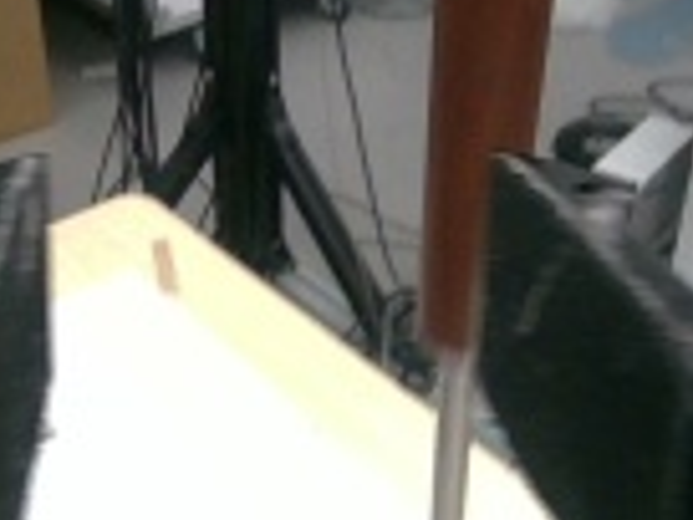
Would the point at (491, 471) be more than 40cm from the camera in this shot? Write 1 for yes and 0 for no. 1
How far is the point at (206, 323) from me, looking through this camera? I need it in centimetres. 70.8cm
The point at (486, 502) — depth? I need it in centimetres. 58.3cm
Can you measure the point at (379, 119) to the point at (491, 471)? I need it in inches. 65.7in
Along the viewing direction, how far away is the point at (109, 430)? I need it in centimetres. 60.9cm
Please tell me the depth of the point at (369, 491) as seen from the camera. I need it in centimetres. 58.2cm
